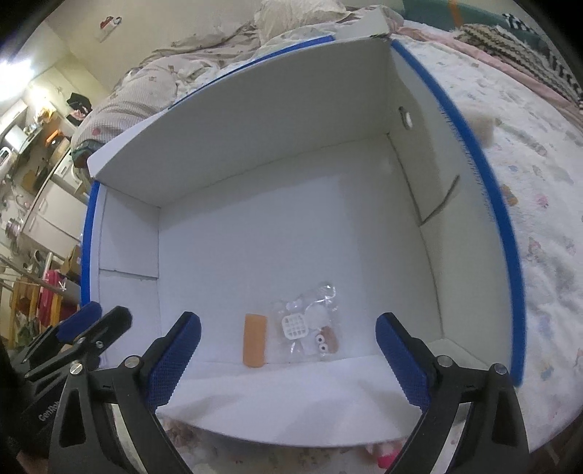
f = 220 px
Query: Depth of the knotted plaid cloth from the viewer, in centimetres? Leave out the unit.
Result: not in the image
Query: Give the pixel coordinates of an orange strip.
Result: (254,341)
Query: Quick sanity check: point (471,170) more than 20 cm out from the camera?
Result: no
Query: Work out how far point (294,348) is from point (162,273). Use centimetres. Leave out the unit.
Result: 20.2
